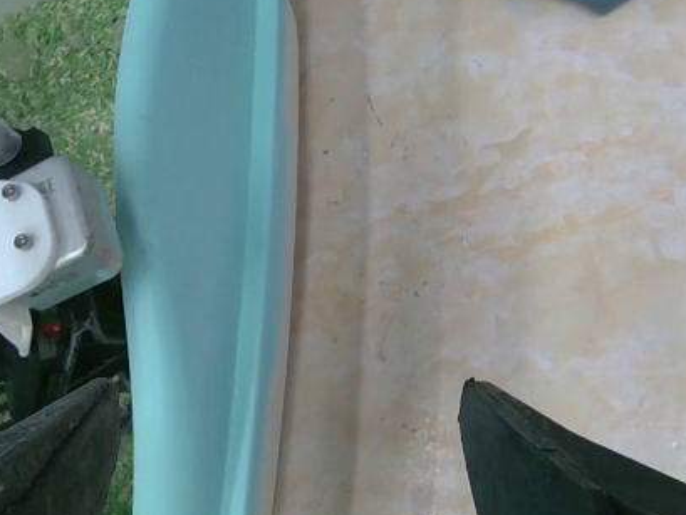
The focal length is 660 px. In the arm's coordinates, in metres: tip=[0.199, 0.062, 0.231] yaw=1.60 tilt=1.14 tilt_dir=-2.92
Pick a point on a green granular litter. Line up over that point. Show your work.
Green granular litter: pixel (39, 71)
Spot straight below the gripper: (458, 430)
Gap right in the image ~ -0.292 m
Gap up in the image ~ 0.266 m
Image right, in the arm's axes = (cos(yaw), sin(yaw)) = (cos(1.60), sin(1.60)) = (-0.029, 1.000)
Image up, in the arm's axes = (-sin(yaw), cos(yaw)) = (-1.000, -0.029)
Move = gap right * image right + gap up * image up = -0.292 * (-0.029, 1.000) + 0.266 * (-1.000, -0.029) = (-0.258, -0.300) m
Target = tip + move = (0.199, 0.062) + (-0.258, -0.300) = (-0.059, -0.238) m
Distance to move = sqrt((-0.258)**2 + (-0.300)**2) = 0.396 m
Lined up before moving (within 0.02 m)? 0.396 >= 0.02, so no
